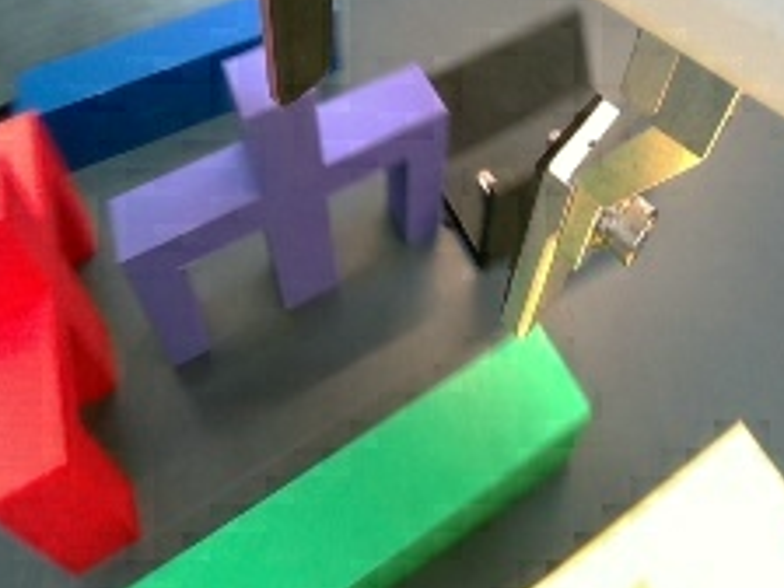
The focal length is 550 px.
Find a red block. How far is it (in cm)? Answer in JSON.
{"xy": [8, 225], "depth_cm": 20.1}
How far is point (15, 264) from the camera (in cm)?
21.0
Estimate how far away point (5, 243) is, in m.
0.203
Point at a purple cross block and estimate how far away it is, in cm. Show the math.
Pixel: (281, 180)
Edge pixels: (116, 255), (437, 99)
Span in the image = sqrt((437 - 116)^2 + (255 - 99)^2) = 357 px
True span ≈ 15.3 cm
Distance from the camera = focal length * true span / span in the image = 550 * 15.3 / 357 = 23.6 cm
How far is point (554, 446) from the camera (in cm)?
22.2
